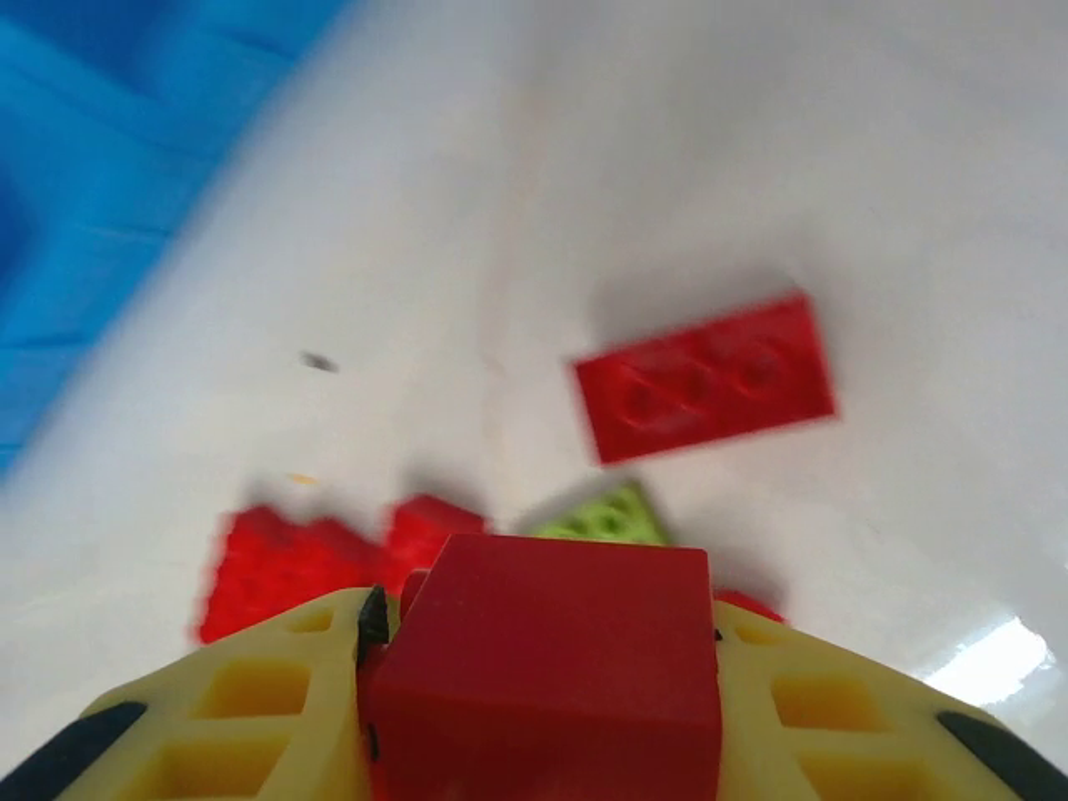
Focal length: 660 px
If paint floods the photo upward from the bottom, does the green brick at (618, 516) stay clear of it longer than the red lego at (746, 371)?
no
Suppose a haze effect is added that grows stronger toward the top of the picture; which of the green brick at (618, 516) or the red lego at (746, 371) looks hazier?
the red lego
